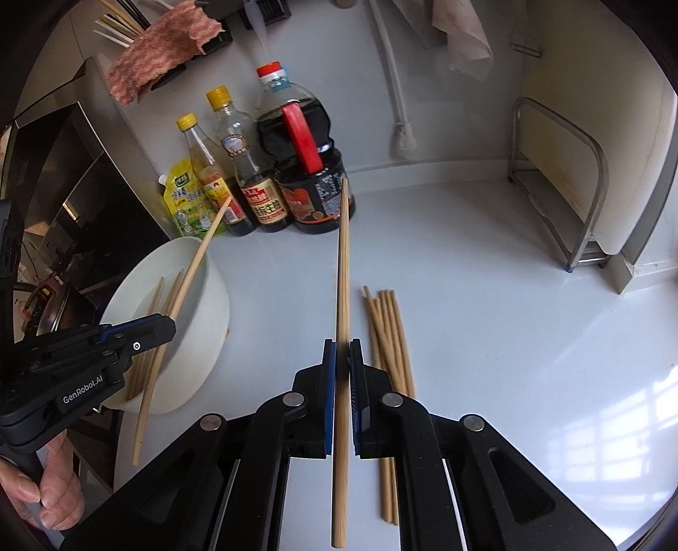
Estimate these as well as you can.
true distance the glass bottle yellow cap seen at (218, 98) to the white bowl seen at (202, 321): 294 mm
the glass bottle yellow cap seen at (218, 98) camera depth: 253 mm
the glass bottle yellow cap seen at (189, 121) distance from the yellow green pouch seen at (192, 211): 210 mm
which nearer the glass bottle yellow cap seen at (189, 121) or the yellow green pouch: the glass bottle yellow cap
